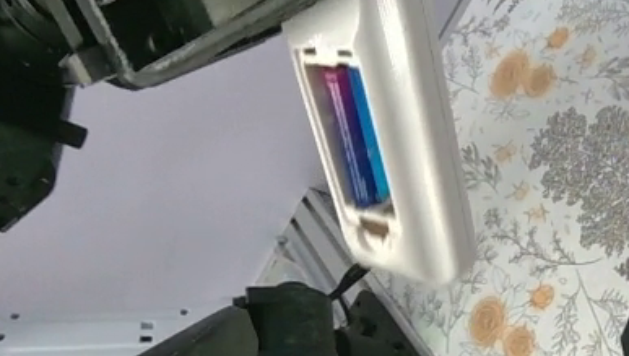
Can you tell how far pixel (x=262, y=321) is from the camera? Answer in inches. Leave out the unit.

20.4

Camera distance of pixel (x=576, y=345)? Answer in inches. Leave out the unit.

17.4

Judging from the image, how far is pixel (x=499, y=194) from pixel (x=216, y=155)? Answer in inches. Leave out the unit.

13.8

